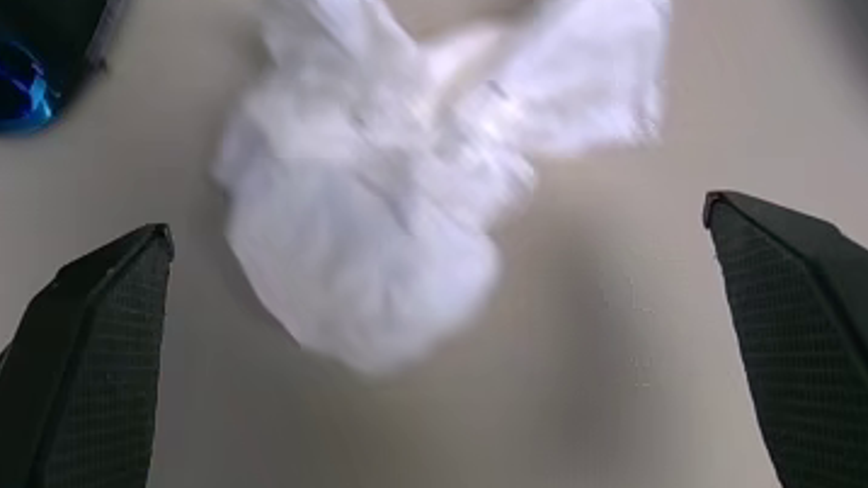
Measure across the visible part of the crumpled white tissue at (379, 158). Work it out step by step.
True size ≈ 6.9 cm
Edge pixels: (214, 163), (592, 152)
Size in pixels = √((592 − 214)² + (163 − 152)²) = 378 px
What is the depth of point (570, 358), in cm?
15.8
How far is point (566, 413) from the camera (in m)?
0.154
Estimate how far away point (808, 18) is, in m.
0.186
